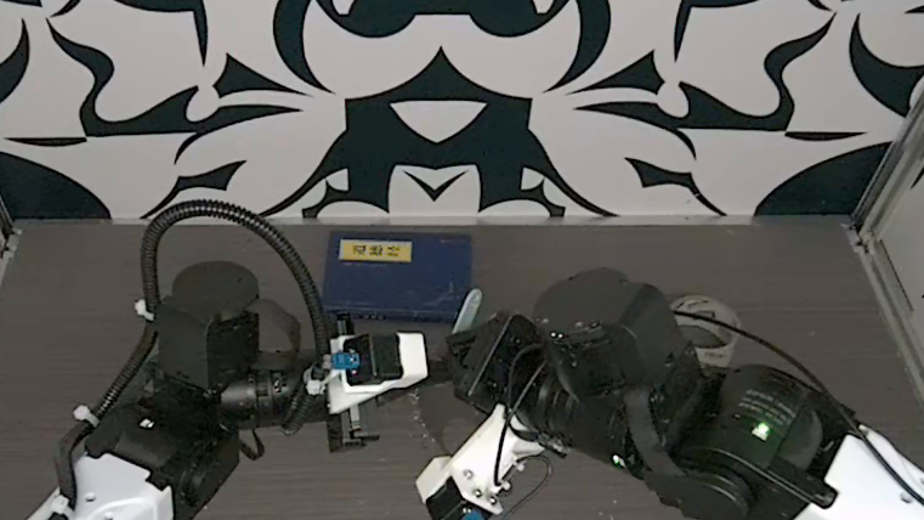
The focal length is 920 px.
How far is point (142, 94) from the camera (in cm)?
111.7
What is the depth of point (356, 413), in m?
0.653
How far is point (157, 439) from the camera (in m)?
0.590
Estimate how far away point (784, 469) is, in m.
0.455
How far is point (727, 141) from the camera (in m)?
1.180
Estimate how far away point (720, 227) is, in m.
1.250
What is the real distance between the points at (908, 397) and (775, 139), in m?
0.356
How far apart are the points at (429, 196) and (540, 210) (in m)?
0.159
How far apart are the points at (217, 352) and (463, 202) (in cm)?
70.8
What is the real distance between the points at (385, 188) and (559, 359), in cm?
76.4
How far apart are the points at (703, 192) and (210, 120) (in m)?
0.662
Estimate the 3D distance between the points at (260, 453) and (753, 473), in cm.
38.4
